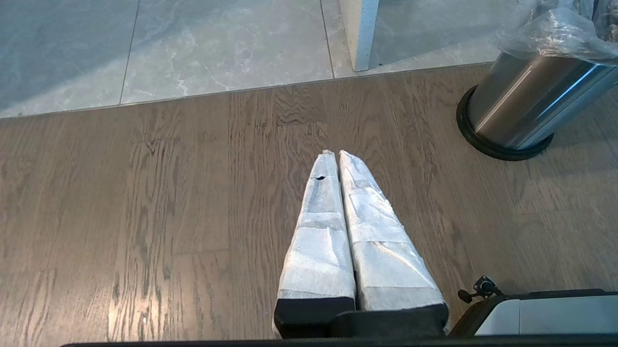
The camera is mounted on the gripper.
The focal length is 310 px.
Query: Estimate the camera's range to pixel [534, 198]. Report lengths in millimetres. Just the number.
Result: 712
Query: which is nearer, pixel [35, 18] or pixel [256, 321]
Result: pixel [256, 321]
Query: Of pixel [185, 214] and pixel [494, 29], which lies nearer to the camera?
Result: pixel [185, 214]
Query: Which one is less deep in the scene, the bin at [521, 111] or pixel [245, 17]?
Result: bin at [521, 111]
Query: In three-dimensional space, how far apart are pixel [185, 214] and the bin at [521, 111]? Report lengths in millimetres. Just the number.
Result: 765
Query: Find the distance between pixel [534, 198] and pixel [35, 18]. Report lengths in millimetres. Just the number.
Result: 1591
